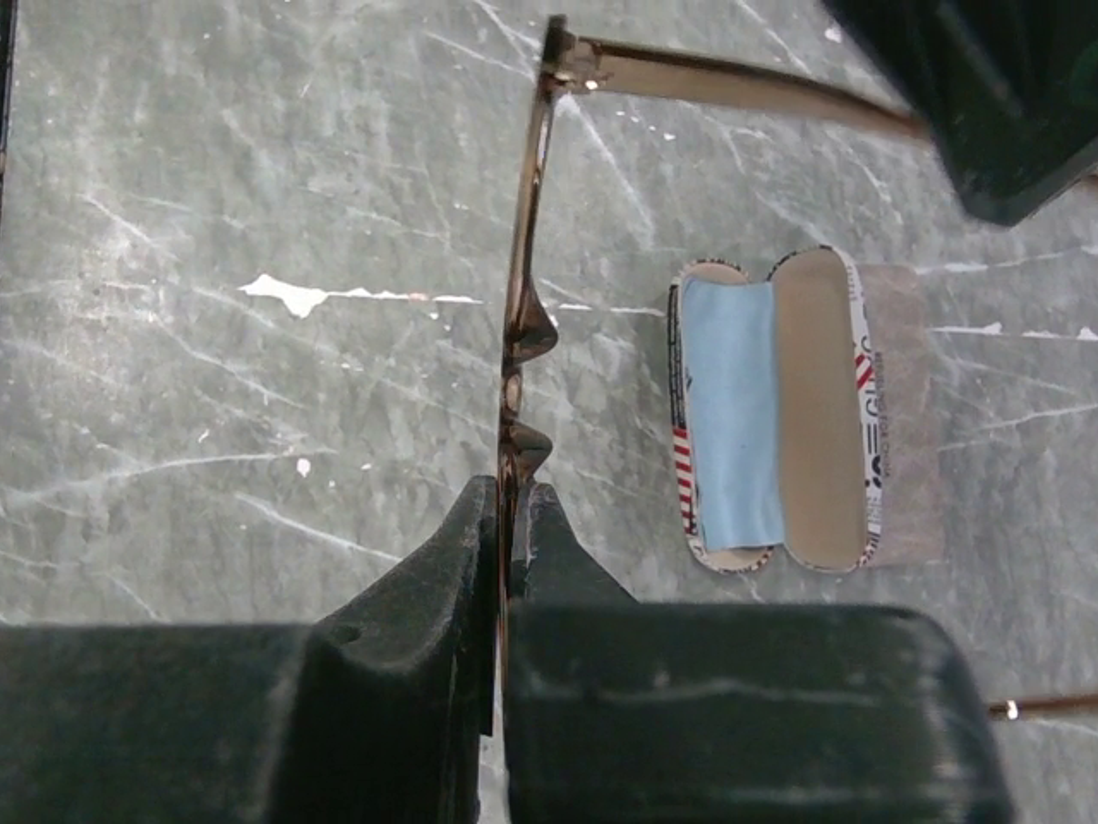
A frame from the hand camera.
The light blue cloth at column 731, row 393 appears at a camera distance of 15 inches.
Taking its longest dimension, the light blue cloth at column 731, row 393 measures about 5 inches.
